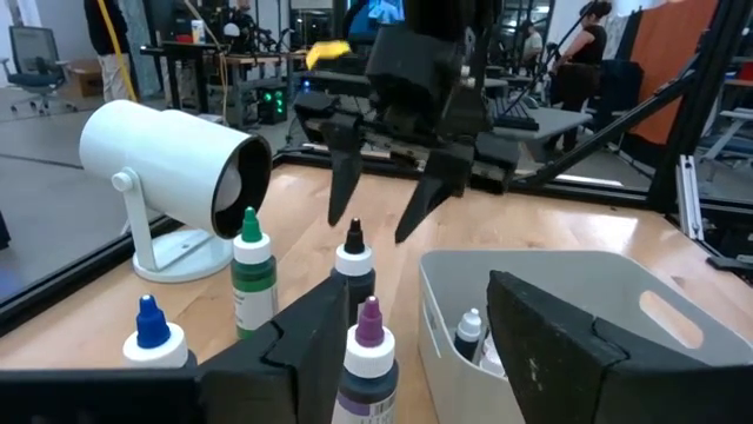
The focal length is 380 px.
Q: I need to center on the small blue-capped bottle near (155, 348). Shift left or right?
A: Left.
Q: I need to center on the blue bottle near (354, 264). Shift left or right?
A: Left.
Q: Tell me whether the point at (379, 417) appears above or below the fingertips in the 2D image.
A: Below.
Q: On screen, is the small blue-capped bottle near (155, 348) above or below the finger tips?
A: Below.
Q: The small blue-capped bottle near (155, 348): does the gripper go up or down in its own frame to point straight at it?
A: Down.
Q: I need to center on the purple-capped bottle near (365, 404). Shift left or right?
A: Left.
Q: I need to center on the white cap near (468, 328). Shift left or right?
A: Right.
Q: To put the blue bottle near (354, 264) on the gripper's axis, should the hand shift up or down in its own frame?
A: Down.
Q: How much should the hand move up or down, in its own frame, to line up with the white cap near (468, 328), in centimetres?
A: Down: 11.5 cm.
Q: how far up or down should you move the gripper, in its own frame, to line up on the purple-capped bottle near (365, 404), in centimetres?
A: Down: 9.9 cm.
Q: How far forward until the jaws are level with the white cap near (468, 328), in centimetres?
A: Approx. 13.5 cm.
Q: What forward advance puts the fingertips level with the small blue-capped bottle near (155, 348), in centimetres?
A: Approx. 5.5 cm.
